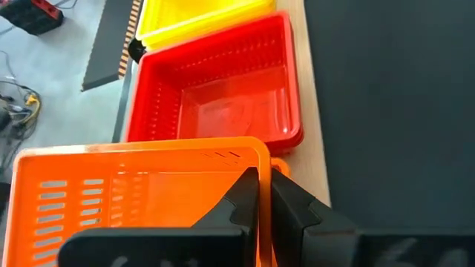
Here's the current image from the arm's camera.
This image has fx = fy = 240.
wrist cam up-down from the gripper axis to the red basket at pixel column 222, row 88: up by 13 millimetres
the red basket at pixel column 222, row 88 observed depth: 268 millimetres
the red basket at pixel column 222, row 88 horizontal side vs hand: left
